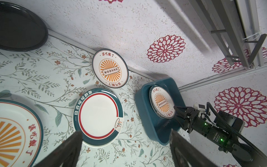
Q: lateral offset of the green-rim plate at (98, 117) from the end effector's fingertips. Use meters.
Left: 0.093 meters.
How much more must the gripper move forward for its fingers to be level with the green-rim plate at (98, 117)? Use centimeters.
18.5 centimeters.
